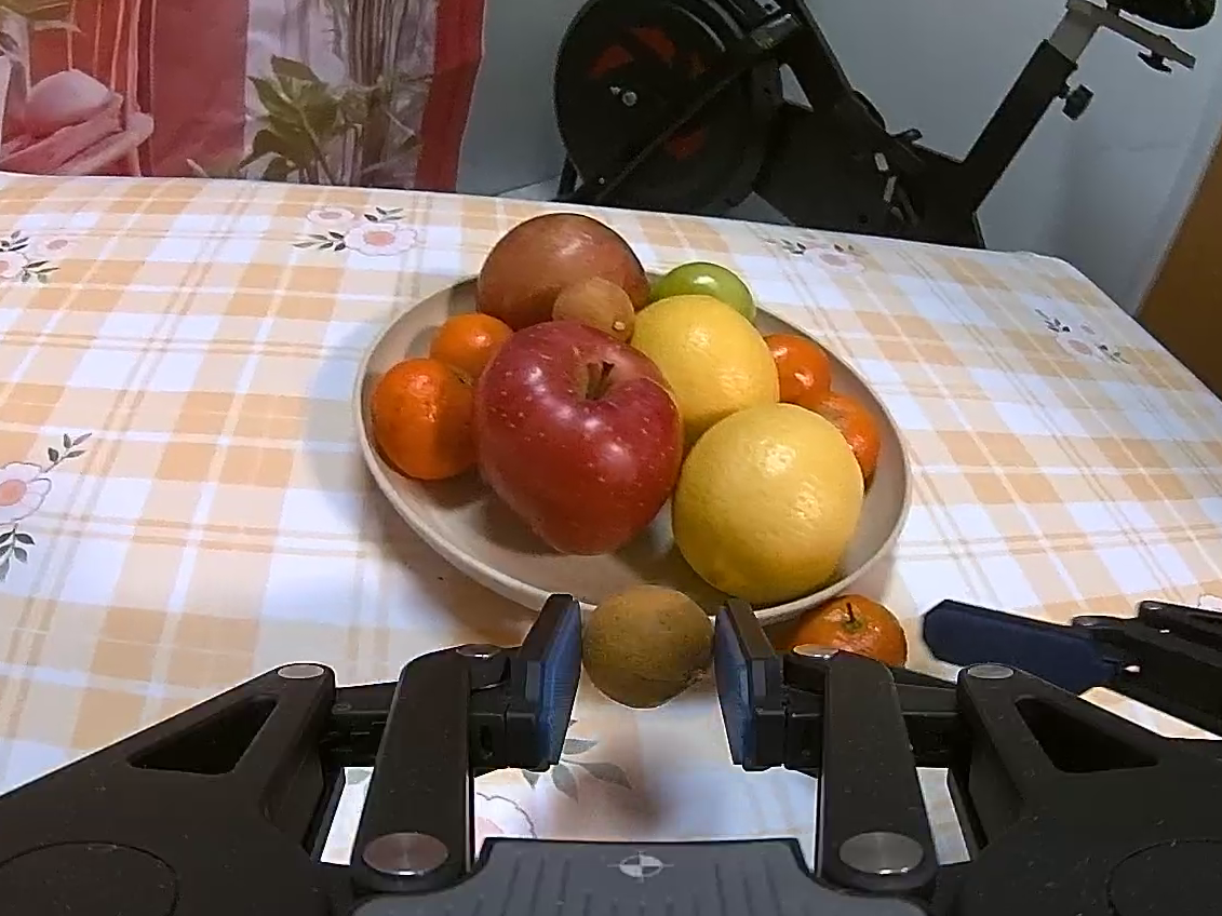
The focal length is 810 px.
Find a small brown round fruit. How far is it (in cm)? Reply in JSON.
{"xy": [648, 649], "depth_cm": 14.7}
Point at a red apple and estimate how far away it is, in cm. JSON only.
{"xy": [577, 434], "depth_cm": 21.5}
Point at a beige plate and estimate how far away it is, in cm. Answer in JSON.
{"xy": [486, 571], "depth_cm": 20.4}
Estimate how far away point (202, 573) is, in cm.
21.4
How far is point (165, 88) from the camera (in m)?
0.590
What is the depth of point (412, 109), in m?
0.913
